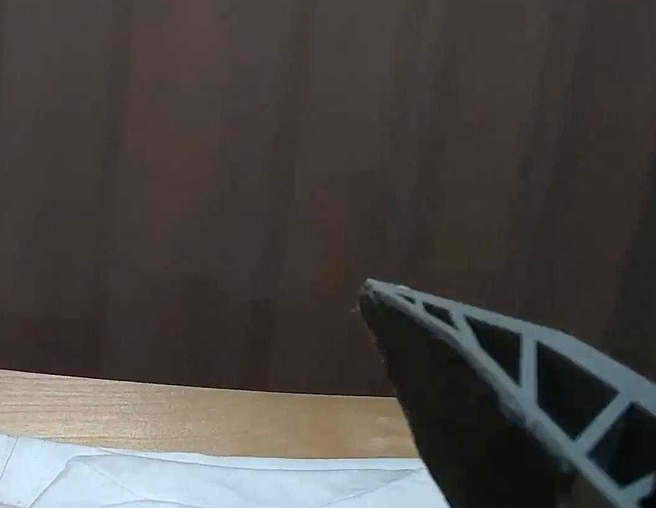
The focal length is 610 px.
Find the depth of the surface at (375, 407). 16.9 inches
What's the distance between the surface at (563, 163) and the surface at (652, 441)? 39.0 inches
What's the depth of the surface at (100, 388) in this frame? 15.0 inches
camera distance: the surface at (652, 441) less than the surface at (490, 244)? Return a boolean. true
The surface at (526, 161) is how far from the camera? 38.5 inches
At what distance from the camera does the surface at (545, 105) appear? 37.3 inches
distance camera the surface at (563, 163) 39.2 inches
